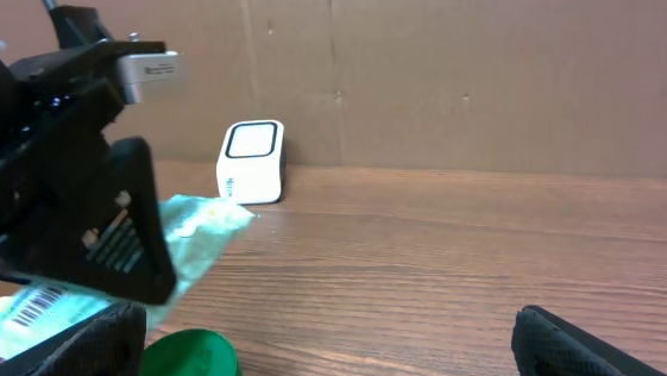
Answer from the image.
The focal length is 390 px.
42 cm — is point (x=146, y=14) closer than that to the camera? No.
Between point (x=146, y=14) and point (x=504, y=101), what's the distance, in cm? Roughly 58.8 cm.
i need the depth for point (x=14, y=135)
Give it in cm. Roughly 12.8 cm.
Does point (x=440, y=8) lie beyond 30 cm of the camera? Yes.
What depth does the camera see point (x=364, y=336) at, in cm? Roughly 32.7 cm.
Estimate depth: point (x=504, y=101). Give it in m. Roughly 0.547 m.
